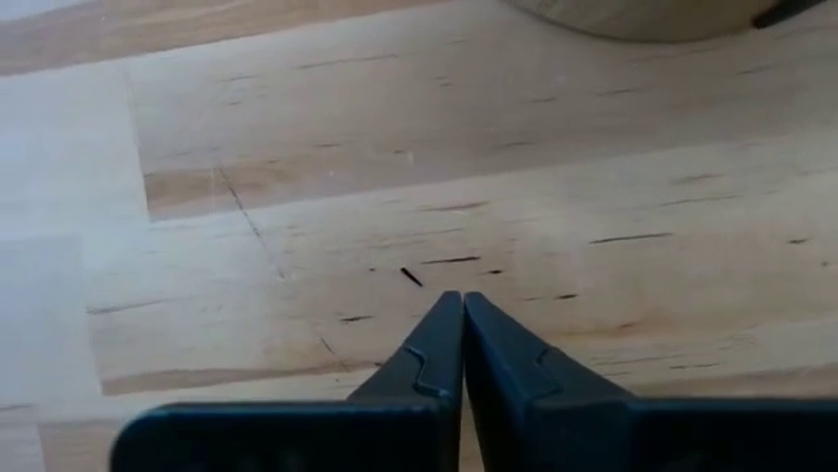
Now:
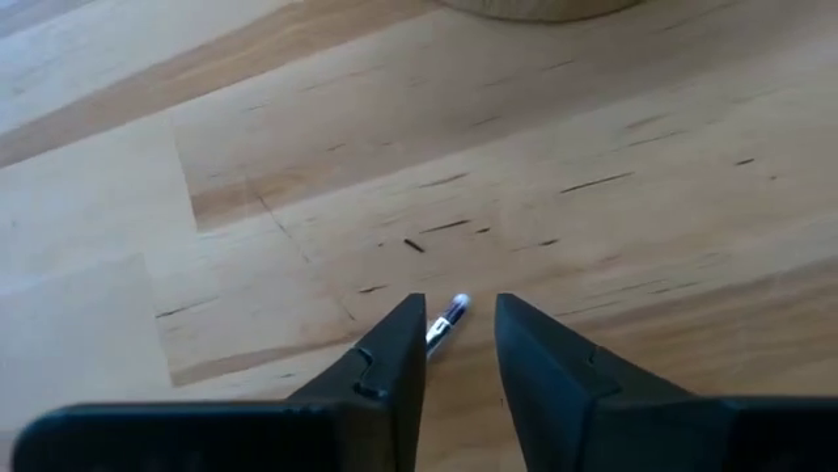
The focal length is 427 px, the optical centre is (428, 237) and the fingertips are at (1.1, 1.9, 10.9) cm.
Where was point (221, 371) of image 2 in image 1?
[167, 386]
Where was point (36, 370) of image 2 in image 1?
out of view
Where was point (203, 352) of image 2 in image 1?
[143, 361]
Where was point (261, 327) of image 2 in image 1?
[212, 342]
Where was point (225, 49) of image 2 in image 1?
out of view
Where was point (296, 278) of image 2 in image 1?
[265, 294]
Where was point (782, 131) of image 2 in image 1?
out of view
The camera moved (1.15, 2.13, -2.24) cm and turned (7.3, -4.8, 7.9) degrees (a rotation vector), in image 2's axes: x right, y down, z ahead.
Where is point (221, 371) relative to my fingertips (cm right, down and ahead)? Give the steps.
Same point in image 1: (167, 386)
Lens distortion: small
Corrected for the turn = (167, 386) rotated by (-7.3, 4.8, -7.9) degrees = (227, 475)
Disparity in y = 475 − 371 = 104 px
Pixels from centre = 475 − 237 = 238 px
Depth = (focal length × move down − pixels from centre × move ahead) / disparity = (427 × 2.13 − 238 × (-2.24)) / 104 = (909.51 − (-533.12)) / 104 = 1442.63 / 104 = 13.9 cm
Right of the camera = (x − centre x) × depth / focal length = (221 − 428) × 13.9 / 427 = -6.7 cm
Down from the camera = (y − centre y) × depth / focal length = (371 − 237) × 13.9 / 427 = 4.4 cm
From the fingertips = (right, down, depth) − fingertips = (-6.7, 4.4, 13.9) − (1.1, 1.9, 10.9) = (-7.8, 2.5, 3.0) cm
Between the fingers? no
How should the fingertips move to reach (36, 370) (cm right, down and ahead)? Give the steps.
Same point in image 1: out of view, so can't triangulate
Depth ≈ 14.7 cm
Right of the camera ≈ -13.7 cm
Down from the camera ≈ 4.6 cm
From the fingertips = (right, down, depth) − fingertips = (-13.7, 4.6, 14.7) − (1.1, 1.9, 10.9) = (-14.8, 2.7, 3.8) cm
Between the fingers? no
